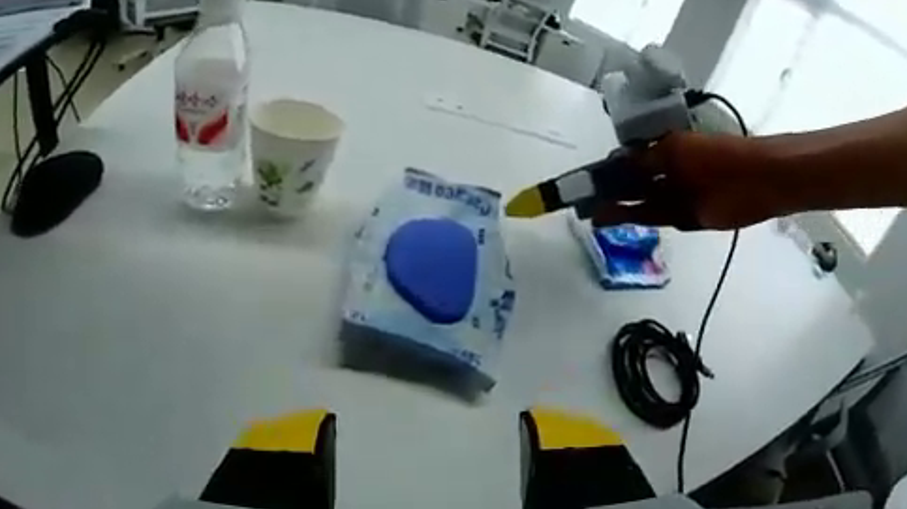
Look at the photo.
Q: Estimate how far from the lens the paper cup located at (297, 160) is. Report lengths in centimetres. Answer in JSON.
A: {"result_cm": 26.7}
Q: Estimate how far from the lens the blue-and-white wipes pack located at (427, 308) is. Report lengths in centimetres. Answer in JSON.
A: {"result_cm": 27.5}
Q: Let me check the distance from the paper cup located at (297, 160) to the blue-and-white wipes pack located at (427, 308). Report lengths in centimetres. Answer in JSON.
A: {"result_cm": 13.9}
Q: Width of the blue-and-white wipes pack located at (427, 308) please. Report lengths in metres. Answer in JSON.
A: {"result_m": 0.131}
